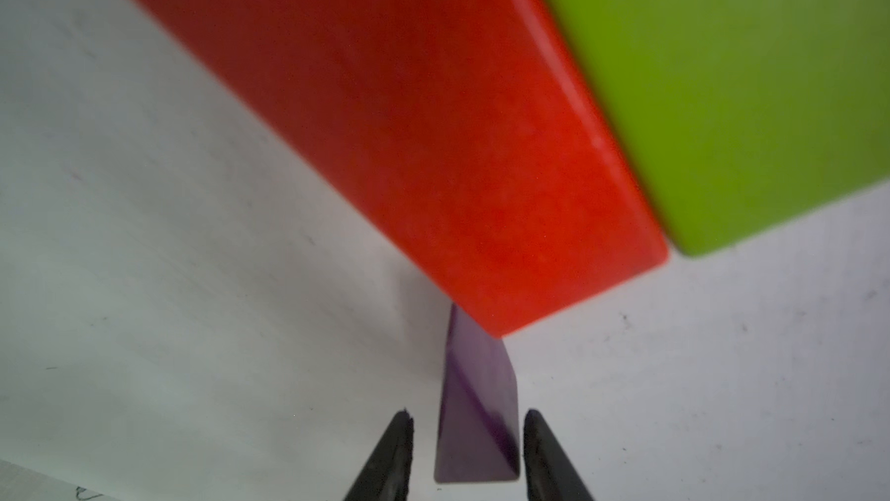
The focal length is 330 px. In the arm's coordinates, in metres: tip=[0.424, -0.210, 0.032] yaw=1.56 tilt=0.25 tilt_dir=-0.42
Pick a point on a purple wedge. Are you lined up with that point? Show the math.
Purple wedge: at (478, 377)
Going straight down, the gripper lands at: (470, 426)
Offset right in the picture ~ 0.002 m
Offset up in the picture ~ 0.022 m
Picture right, in the arm's axes = (cos(yaw), sin(yaw)) = (cos(1.56), sin(1.56)) = (0.011, 1.000)
Picture up, in the arm's axes = (-sin(yaw), cos(yaw)) = (-1.000, 0.011)
Move = offset right * picture right + offset up * picture up = 0.002 * (0.011, 1.000) + 0.022 * (-1.000, 0.011) = (-0.022, 0.002) m
New position = tip + move = (0.424, -0.210) + (-0.022, 0.002) = (0.402, -0.208) m
Distance to move = sqrt((-0.022)**2 + 0.002**2) = 0.022 m
Lined up (within 0.02 m)? 0.022 >= 0.02, so no
